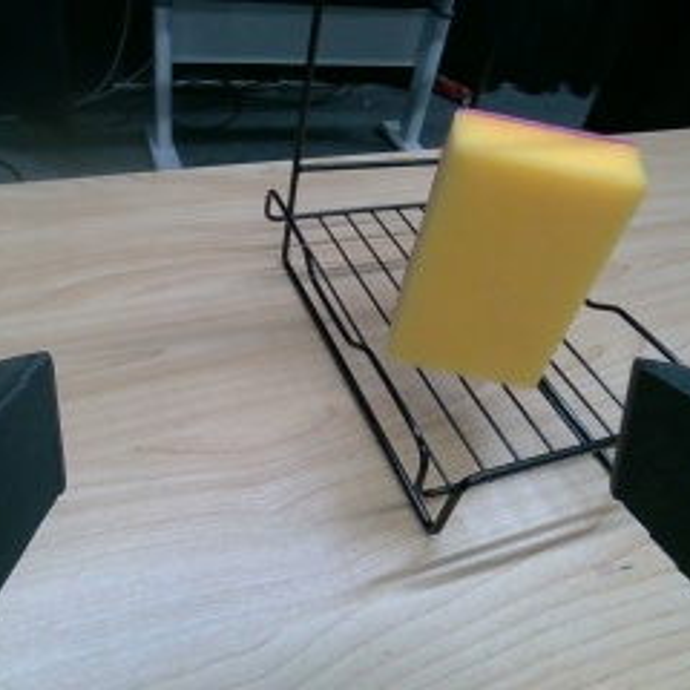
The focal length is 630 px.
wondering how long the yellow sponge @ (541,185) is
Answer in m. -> 0.110
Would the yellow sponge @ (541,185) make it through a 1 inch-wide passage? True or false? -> false
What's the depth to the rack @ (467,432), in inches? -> 12.3
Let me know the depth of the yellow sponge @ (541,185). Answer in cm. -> 21.9
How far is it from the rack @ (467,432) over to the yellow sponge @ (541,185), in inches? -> 5.4
